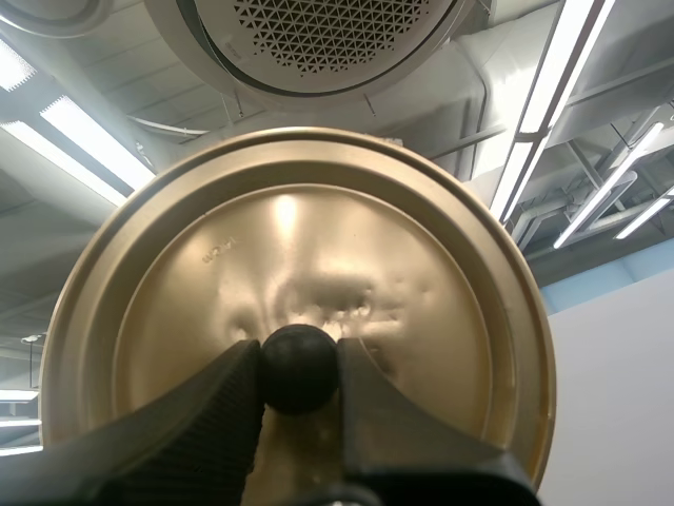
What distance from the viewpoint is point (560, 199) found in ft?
9.57

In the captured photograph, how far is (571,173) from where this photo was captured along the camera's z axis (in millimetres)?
2741

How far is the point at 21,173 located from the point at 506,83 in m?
2.01

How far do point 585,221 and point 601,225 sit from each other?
0.31 metres

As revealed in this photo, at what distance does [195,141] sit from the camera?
75.90 inches

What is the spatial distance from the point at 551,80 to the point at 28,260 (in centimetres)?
249.3

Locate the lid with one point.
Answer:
[410,264]

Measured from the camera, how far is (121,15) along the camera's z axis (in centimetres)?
141.1

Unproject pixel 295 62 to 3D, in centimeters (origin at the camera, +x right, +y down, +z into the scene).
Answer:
(-12.2, -47.0, 101.5)

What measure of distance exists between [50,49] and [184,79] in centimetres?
50.7

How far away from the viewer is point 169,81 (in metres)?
1.68

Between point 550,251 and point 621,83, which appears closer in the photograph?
point 621,83

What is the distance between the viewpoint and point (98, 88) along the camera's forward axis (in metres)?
1.61

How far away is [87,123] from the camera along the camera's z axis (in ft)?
3.69

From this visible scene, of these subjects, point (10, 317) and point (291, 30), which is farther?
point (10, 317)

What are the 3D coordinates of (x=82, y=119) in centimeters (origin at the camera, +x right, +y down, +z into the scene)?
(-71.7, -36.1, 110.9)

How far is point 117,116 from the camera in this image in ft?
5.59

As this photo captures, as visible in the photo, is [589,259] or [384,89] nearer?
[384,89]
